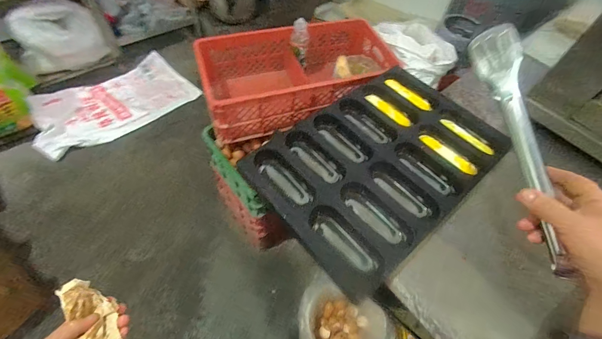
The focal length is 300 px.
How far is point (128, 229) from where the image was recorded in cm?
140.2

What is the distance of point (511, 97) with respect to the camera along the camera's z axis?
33.8 cm

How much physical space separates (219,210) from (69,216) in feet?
2.356

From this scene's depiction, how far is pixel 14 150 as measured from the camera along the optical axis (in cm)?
157.6

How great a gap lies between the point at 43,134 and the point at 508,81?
82.18 inches

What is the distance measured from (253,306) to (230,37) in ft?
3.506

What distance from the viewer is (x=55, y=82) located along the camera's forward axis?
166.4cm

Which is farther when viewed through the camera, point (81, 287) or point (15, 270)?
point (15, 270)

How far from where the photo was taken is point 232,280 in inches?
51.71

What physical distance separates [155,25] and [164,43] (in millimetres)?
139

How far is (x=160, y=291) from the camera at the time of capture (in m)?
1.258

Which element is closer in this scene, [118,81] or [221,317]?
[221,317]

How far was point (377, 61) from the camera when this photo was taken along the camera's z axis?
110.7 centimetres

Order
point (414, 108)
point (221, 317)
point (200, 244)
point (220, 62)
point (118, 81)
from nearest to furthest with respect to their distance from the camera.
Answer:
1. point (414, 108)
2. point (220, 62)
3. point (221, 317)
4. point (200, 244)
5. point (118, 81)

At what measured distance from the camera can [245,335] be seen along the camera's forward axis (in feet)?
3.905

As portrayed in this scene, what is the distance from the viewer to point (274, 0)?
7.388ft

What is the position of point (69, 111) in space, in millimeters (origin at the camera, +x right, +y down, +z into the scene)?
(-1336, -333, 1709)

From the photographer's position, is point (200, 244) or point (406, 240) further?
point (200, 244)

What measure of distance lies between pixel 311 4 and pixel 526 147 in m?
2.413

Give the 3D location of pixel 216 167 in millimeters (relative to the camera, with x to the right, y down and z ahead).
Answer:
(-329, -6, 1150)

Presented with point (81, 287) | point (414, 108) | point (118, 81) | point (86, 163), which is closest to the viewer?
point (81, 287)

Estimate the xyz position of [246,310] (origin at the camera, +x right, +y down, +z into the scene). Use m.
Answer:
(-0.229, 0.595, 1.250)

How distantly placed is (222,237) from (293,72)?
0.804 m
